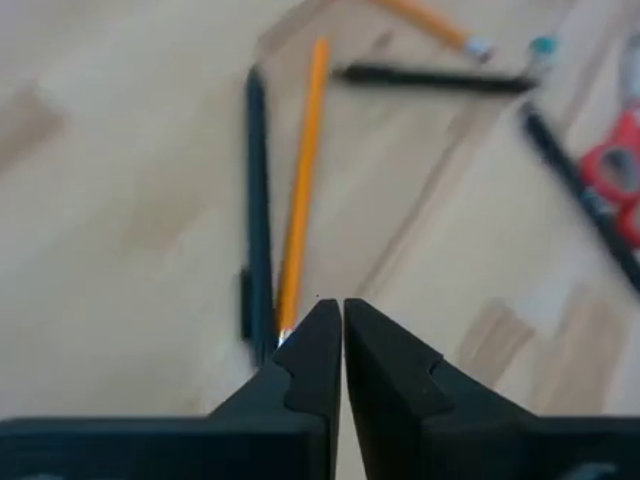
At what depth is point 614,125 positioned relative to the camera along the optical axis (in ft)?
1.08

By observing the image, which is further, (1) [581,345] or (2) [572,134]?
(2) [572,134]

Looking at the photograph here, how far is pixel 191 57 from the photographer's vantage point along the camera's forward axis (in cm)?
22.0

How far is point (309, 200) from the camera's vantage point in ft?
0.71

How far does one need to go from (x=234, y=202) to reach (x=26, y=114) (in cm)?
9.1

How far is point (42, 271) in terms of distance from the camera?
6.59 inches

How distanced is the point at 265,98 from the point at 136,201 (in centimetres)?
7.9

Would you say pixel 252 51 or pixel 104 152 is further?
pixel 252 51

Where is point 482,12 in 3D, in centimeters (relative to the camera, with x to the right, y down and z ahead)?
(10.8, -15.2, 31.7)

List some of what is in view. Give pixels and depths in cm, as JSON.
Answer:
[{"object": "black pen", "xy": [253, 189], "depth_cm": 20.4}, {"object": "orange pencil", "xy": [301, 202], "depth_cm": 21.4}]

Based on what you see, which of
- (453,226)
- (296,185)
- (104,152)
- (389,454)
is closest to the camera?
(389,454)

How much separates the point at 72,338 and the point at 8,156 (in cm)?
7.6

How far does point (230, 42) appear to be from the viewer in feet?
0.76

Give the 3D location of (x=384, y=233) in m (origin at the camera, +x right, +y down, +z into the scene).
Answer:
(0.031, -0.003, 0.229)

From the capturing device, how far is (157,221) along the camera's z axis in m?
0.19

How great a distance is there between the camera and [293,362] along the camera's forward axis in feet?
0.24

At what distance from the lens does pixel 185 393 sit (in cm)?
17.2

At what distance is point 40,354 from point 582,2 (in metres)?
0.43
